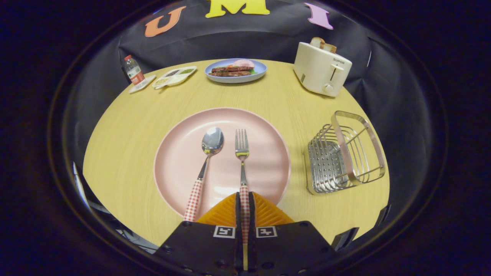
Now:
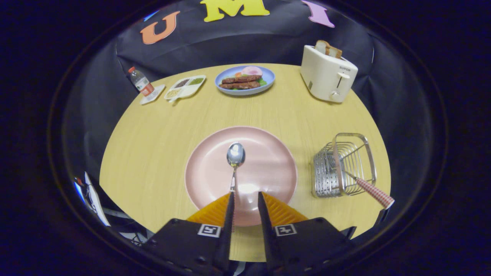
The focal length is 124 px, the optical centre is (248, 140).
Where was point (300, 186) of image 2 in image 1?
[293, 179]
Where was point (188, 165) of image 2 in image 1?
[161, 148]
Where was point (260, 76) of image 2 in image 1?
[251, 68]
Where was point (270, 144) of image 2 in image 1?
[257, 128]
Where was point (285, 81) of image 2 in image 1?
[277, 74]
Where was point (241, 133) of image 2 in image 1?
[225, 115]
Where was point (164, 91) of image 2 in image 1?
[154, 80]
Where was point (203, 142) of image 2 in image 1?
[181, 123]
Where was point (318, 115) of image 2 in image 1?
[310, 106]
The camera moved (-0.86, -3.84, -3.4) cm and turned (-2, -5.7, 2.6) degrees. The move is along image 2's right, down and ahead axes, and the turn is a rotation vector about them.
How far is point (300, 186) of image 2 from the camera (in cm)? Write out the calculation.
In image 1: (293, 179)
Lens distortion: too large to triangulate
Depth by eye ≈ 19.4 cm
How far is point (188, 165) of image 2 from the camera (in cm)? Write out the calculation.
In image 1: (161, 148)
Lens distortion: too large to triangulate
Depth by eye ≈ 20.1 cm
